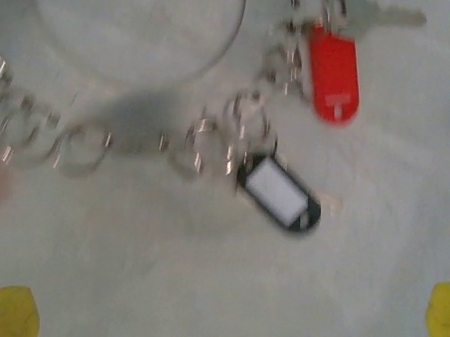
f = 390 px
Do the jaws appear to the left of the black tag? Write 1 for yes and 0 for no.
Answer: 1
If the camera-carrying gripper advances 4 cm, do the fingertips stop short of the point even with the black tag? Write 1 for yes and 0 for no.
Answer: 1
